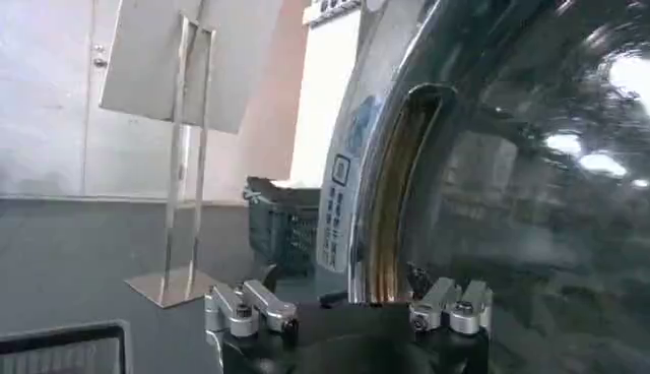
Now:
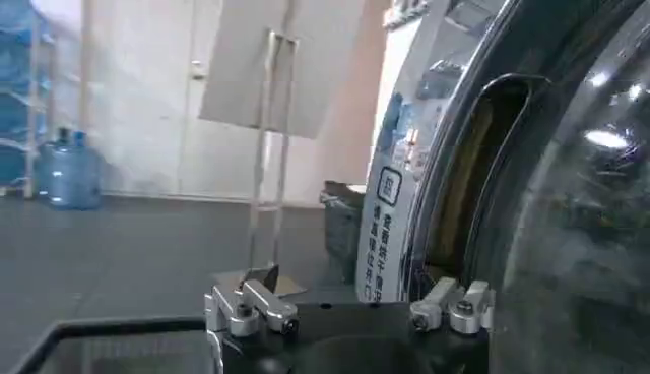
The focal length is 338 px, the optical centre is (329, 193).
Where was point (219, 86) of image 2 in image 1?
[126, 74]
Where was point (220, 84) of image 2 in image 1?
[127, 72]
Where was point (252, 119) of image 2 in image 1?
[164, 111]
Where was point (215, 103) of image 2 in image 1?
[120, 91]
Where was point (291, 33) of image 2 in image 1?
[207, 22]
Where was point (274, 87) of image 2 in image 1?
[189, 79]
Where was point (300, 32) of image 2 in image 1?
[216, 22]
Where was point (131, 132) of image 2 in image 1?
[13, 123]
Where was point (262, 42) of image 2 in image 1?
[175, 28]
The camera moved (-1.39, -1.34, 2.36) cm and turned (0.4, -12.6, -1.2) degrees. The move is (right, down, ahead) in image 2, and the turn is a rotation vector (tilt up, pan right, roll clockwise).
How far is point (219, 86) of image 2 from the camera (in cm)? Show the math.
In image 1: (126, 74)
Lens distortion: small
With the camera's turn undone = (126, 74) rotated by (-0.4, 12.6, 1.2) degrees = (219, 85)
Parallax in y = 85 - 86 = -1 px, too small to triangulate
Depth by eye ~ 124.9 cm
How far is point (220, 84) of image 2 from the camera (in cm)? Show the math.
In image 1: (127, 72)
Lens distortion: small
With the camera's turn undone = (127, 72) rotated by (-0.4, 12.6, 1.2) degrees = (220, 83)
Parallax in y = 83 - 84 = -1 px, too small to triangulate
Depth by eye ~ 125.0 cm
